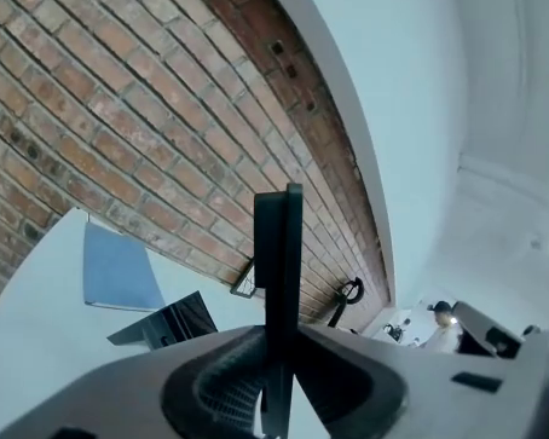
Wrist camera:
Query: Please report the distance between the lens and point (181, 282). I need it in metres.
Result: 0.429
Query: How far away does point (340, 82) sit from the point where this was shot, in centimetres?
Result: 42.4
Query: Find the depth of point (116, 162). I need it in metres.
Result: 0.322
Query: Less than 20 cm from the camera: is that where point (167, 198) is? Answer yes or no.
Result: No.
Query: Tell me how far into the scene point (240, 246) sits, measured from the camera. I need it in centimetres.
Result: 58.1
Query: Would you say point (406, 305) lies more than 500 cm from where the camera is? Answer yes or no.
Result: No.
